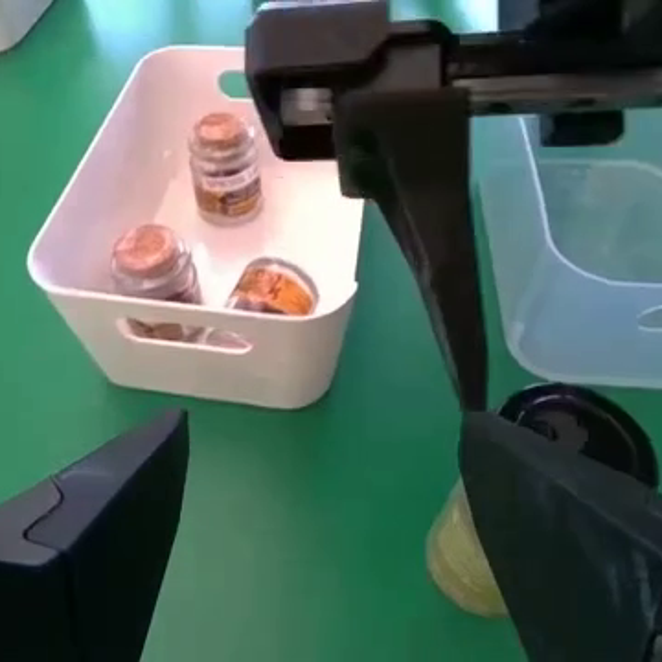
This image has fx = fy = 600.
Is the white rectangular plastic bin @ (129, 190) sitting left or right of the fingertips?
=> left
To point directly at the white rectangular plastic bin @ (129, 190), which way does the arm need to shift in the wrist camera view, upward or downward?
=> up
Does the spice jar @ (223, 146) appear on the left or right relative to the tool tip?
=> left
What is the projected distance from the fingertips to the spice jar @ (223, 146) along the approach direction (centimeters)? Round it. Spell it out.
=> twenty-five centimetres
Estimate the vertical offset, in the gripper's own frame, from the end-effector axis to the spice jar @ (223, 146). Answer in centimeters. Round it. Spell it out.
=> up: four centimetres
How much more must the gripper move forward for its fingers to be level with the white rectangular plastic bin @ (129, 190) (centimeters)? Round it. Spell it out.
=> twenty-five centimetres
